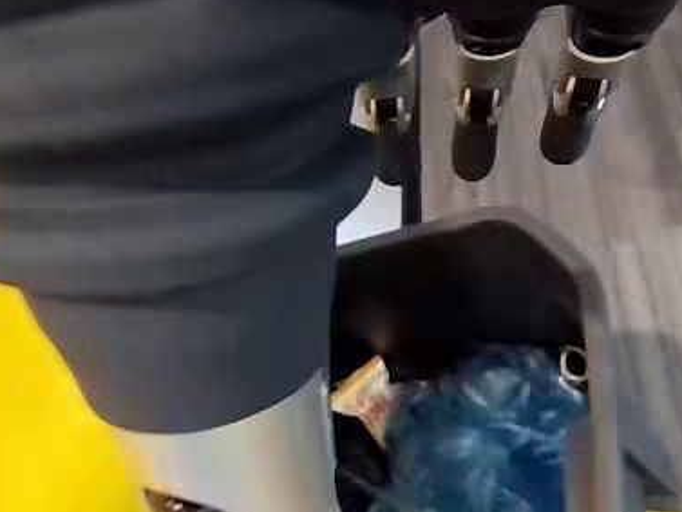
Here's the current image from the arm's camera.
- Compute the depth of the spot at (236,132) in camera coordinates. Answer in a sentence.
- The estimated depth of the spot at (236,132) from the camera is 1.9 in.
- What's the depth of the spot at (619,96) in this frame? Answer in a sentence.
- The range from the camera to the spot at (619,96) is 29.7 in.
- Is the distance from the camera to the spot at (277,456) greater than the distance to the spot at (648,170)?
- no
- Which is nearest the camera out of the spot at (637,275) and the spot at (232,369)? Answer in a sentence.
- Comparing the spot at (637,275) with the spot at (232,369), the nearer to the camera is the spot at (232,369).
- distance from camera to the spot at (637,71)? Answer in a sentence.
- From where the picture was taken, the spot at (637,71) is about 29.6 in away.
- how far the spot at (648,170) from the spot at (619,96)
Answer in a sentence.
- The spot at (619,96) lies at a distance from the spot at (648,170) of about 5.6 in.
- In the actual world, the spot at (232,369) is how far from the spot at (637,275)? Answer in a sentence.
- The straight-line distance between the spot at (232,369) and the spot at (637,275) is 26.4 in.
